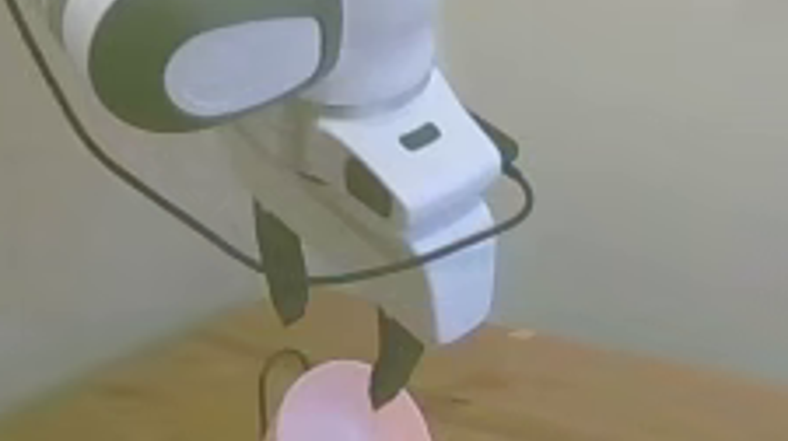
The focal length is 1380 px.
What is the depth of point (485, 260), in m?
0.681
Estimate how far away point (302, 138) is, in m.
0.660
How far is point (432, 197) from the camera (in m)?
0.643
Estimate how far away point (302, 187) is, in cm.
72.9
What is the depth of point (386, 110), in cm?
65.5
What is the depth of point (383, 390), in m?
0.768
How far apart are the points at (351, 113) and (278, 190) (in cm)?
12.0
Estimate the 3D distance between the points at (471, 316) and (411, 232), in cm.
6.5
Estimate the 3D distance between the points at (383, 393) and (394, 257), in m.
0.119
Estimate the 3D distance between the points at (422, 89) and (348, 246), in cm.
10.3
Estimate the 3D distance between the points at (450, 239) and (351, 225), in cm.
6.9
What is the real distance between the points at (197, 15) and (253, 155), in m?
0.210
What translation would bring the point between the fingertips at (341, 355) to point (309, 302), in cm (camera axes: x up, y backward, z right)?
2.9, -2.0, -2.1
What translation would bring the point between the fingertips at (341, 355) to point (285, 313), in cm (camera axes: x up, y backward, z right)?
2.4, -0.8, -3.4
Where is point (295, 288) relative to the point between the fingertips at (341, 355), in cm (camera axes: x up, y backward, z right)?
3.9, -0.2, -2.7
